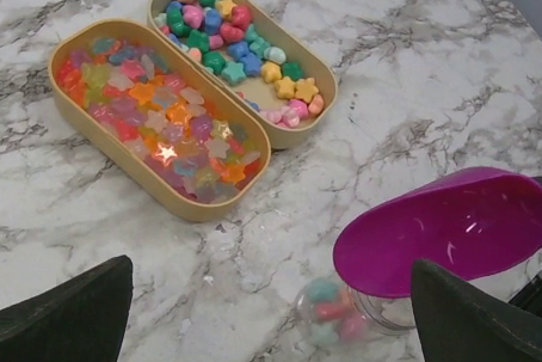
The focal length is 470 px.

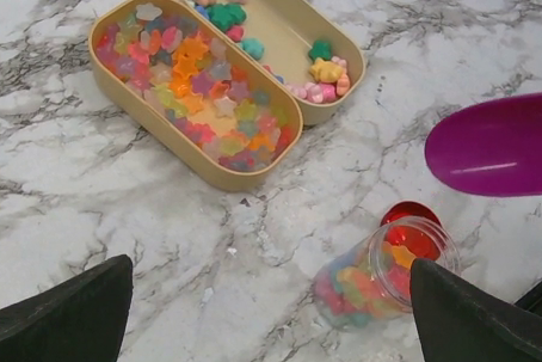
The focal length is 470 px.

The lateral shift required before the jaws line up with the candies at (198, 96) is 7.7 cm left.
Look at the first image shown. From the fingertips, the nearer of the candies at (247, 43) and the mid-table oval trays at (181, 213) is the mid-table oval trays.
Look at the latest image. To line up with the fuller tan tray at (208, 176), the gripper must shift left.
